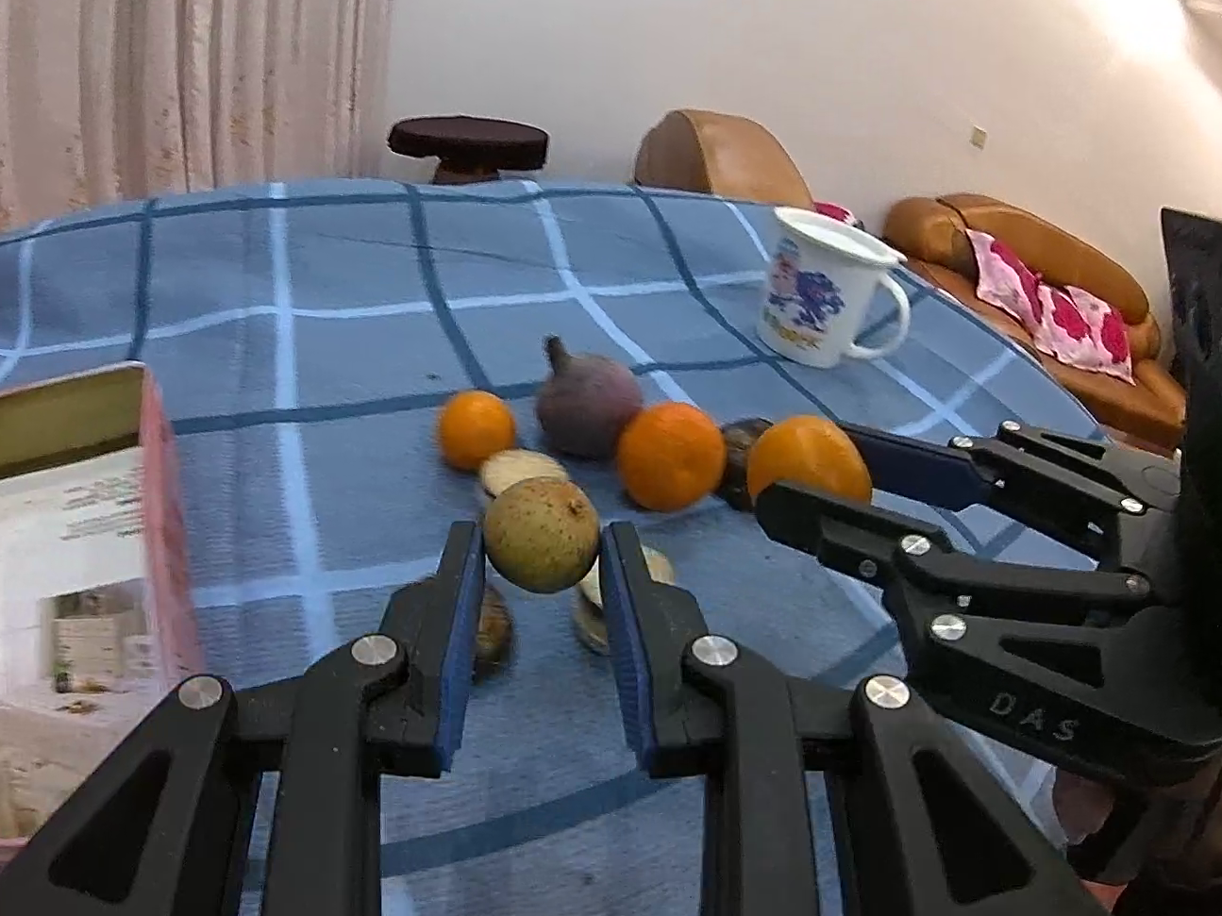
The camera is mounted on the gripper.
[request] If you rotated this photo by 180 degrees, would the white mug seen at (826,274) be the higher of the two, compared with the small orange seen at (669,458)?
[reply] no
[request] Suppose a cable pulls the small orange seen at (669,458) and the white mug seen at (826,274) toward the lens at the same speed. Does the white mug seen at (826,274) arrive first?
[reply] no
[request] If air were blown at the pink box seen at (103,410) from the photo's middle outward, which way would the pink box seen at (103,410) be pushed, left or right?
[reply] left
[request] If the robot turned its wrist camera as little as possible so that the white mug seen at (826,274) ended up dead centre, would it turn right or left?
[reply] right
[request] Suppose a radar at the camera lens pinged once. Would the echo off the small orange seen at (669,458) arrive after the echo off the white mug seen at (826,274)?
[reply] no
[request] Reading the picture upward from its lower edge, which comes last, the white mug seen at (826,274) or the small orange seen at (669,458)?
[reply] the white mug
